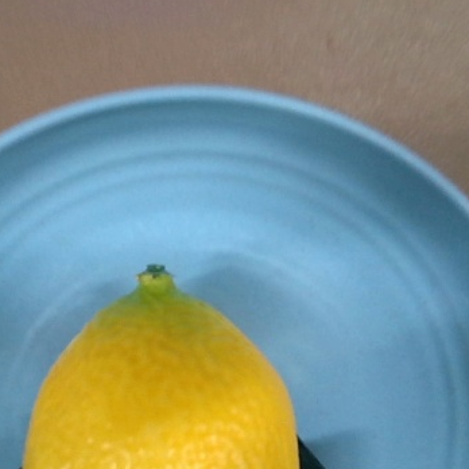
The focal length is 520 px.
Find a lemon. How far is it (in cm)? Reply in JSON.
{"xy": [162, 457], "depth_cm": 9.0}
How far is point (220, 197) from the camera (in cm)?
14.1
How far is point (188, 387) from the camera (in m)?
0.097
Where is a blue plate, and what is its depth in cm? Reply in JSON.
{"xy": [395, 316], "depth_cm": 14.7}
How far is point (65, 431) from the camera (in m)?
0.097
